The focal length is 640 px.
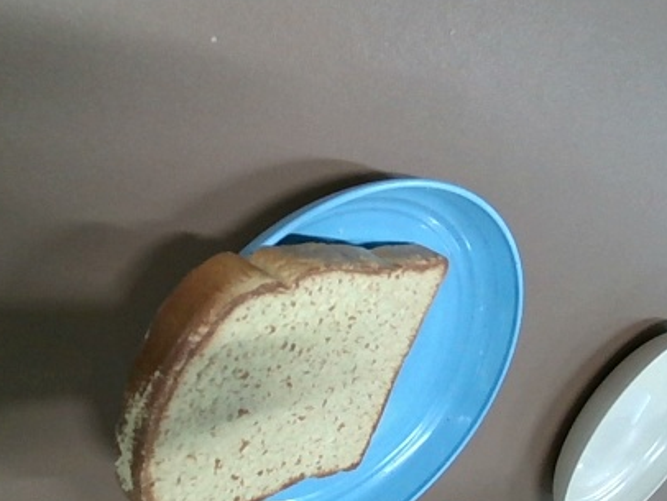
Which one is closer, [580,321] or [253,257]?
[253,257]

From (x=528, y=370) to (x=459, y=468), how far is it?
0.259 feet

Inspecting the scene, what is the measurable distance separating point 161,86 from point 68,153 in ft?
0.120

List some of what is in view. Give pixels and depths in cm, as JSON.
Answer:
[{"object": "blue plate", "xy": [473, 322], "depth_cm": 33.4}]

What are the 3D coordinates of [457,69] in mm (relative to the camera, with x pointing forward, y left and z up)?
(275, -52, 76)

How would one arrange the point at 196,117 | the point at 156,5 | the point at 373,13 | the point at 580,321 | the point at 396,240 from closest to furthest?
1. the point at 156,5
2. the point at 196,117
3. the point at 373,13
4. the point at 396,240
5. the point at 580,321

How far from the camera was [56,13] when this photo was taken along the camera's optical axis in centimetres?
17.9

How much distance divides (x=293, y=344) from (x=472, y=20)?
0.505 ft

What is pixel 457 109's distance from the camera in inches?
11.19

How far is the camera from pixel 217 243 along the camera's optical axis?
0.787 ft

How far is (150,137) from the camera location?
0.209 meters

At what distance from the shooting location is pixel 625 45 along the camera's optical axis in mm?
333

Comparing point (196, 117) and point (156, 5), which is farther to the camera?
point (196, 117)

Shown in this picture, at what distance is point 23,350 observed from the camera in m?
0.212

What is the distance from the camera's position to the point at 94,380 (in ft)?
0.761

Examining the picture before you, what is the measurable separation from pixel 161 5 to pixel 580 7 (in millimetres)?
202

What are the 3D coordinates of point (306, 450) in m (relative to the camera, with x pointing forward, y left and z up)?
(0.253, 0.011, -0.081)

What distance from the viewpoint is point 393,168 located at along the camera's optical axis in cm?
27.7
